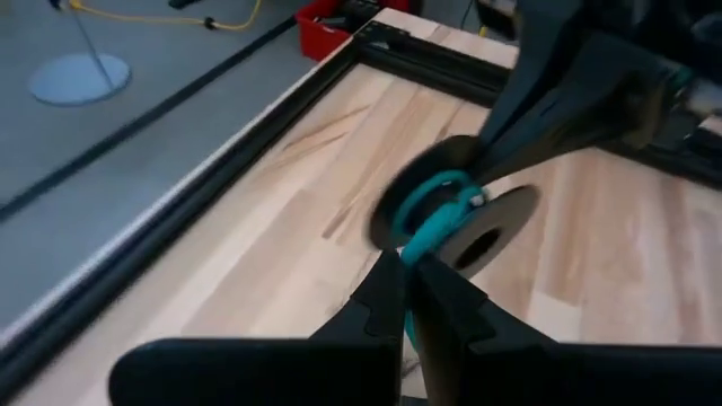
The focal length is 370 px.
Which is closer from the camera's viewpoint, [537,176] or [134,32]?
[537,176]

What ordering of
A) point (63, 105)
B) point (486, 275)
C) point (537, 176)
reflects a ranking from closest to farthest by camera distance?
point (486, 275) → point (537, 176) → point (63, 105)

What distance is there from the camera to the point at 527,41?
15.9 cm

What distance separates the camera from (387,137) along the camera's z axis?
401 mm

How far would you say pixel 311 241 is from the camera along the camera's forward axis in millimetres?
307

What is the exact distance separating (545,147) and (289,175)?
24.4 cm

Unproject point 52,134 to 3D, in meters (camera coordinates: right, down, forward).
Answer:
(-1.274, -0.294, 1.475)

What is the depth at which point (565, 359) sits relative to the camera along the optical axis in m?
0.034

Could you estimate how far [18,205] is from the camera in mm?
1253

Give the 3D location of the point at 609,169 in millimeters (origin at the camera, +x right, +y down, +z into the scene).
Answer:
(271, -41, 400)

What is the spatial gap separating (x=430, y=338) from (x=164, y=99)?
1.924 m

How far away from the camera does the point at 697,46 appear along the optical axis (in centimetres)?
13.3

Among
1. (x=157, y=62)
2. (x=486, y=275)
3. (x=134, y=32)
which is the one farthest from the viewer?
(x=134, y=32)

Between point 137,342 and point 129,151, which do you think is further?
point 129,151

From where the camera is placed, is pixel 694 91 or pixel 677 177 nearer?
pixel 694 91

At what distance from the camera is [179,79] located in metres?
1.777

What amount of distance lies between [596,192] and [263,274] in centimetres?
34.0

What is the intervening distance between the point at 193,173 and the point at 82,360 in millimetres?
165

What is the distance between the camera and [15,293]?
3.487 feet

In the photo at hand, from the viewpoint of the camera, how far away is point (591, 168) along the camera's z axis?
0.399 m

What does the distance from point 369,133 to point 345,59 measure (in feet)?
0.434

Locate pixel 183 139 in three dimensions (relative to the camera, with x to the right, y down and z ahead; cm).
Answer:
(-75.9, -28.3, 152.4)

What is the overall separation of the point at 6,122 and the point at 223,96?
86.3cm
